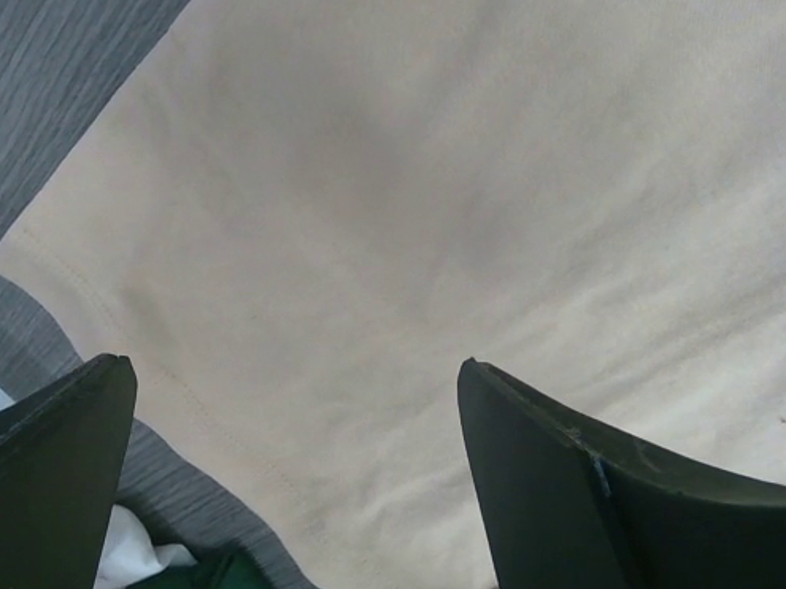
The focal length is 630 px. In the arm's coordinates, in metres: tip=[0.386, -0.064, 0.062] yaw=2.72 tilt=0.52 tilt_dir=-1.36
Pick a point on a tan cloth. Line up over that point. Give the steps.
Tan cloth: pixel (426, 140)
Where the gripper would land: (347, 289)
Offset right in the picture ≈ 0.020 m
Offset up in the picture ≈ 0.047 m
Picture right, in the arm's axes = (cos(yaw), sin(yaw)) = (cos(2.72), sin(2.72)) = (-0.912, 0.409)
Picture up, in the arm's axes = (-sin(yaw), cos(yaw)) = (-0.409, -0.912)
Move = offset right × picture right + offset up × picture up = 0.020 × (-0.912, 0.409) + 0.047 × (-0.409, -0.912) = (-0.037, -0.035) m
New position = tip + move = (0.386, -0.064) + (-0.037, -0.035) = (0.349, -0.099) m
Length of the move = √((-0.037)² + (-0.035)²) = 0.051 m
Lined up before moving (within 0.02 m)? 0.051 ≥ 0.02, so no
